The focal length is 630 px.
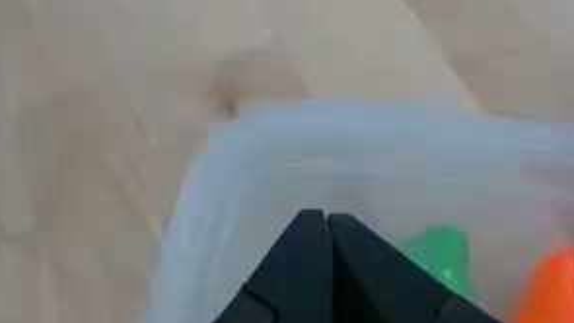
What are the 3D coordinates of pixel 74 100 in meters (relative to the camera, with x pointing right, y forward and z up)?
(-0.071, 0.208, 0.021)

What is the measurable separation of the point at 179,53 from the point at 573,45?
131mm

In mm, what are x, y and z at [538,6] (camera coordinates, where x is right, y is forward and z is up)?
(86, 215, 53)

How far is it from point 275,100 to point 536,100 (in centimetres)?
8.2

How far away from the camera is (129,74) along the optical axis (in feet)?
0.693

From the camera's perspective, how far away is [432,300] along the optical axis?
0.075 metres

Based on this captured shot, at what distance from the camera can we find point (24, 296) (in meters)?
0.179

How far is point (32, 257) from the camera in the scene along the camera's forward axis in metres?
0.184

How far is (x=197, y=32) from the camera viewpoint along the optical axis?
21.8 centimetres

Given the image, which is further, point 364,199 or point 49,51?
point 49,51

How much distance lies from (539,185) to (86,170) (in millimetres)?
132

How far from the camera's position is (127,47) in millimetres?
216

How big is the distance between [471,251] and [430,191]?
1.9 centimetres

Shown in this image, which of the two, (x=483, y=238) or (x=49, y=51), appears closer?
(x=483, y=238)

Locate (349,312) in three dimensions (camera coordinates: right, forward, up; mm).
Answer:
(8, 84, -20)

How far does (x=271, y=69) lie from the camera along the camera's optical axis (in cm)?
20.9

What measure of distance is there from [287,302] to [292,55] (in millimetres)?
147

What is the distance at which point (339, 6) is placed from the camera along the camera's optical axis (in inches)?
8.65

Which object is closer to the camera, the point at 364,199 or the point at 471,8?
the point at 364,199

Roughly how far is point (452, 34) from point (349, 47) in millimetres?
35

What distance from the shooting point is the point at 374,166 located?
17.2 cm
